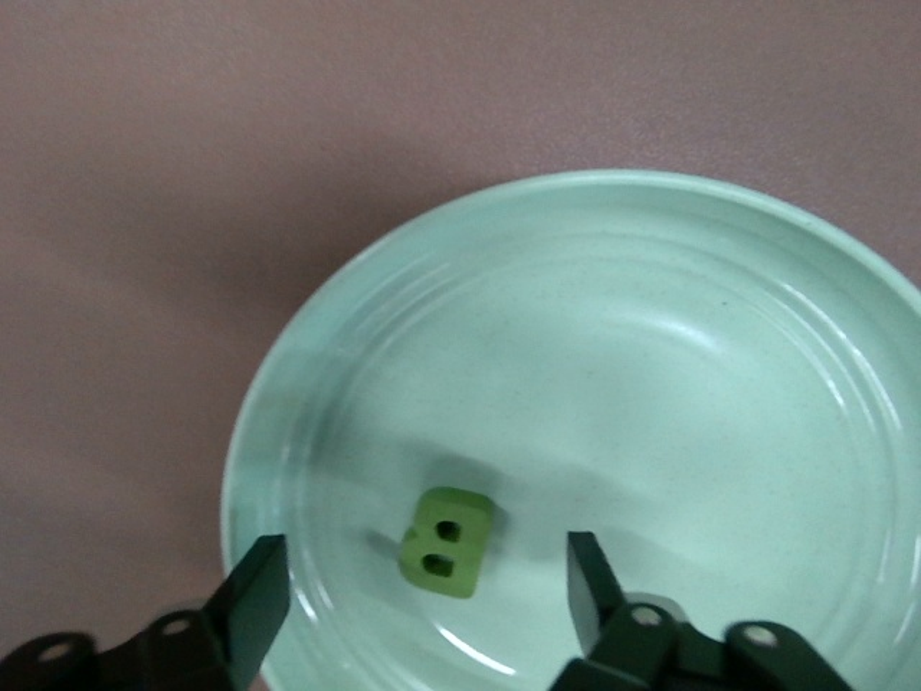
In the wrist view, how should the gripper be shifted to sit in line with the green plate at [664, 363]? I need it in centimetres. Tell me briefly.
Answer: Roughly 6.5 cm to the right and 5.7 cm up.
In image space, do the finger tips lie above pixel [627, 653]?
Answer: Yes.
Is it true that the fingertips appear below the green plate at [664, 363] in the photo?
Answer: Yes.
